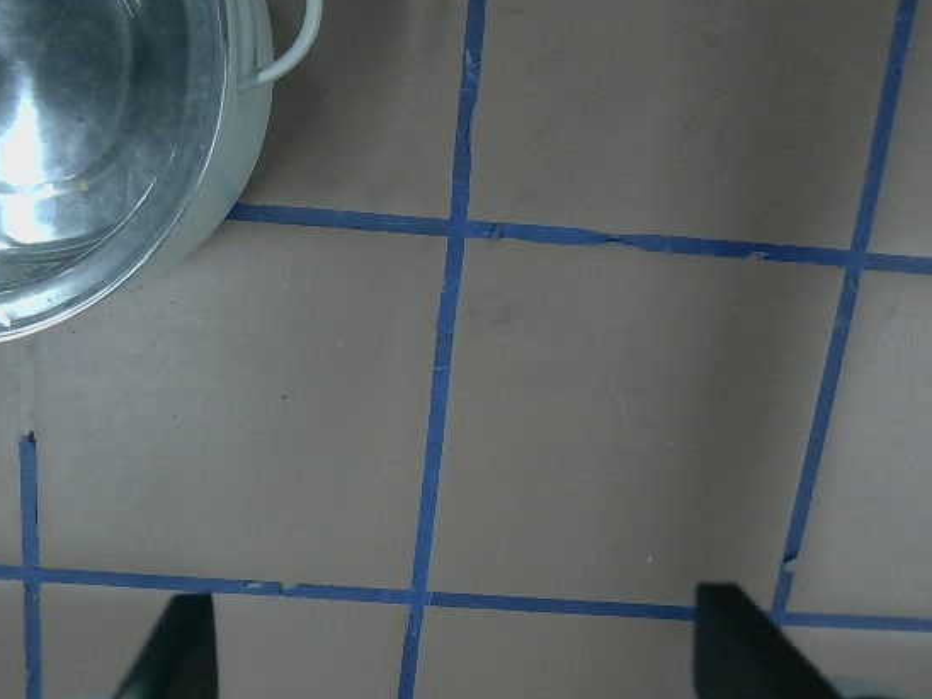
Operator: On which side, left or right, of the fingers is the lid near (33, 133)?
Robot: Left
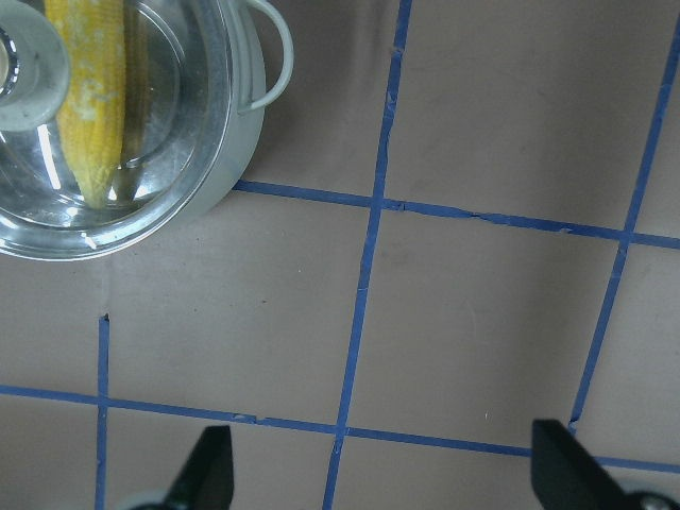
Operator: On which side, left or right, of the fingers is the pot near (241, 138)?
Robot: Left
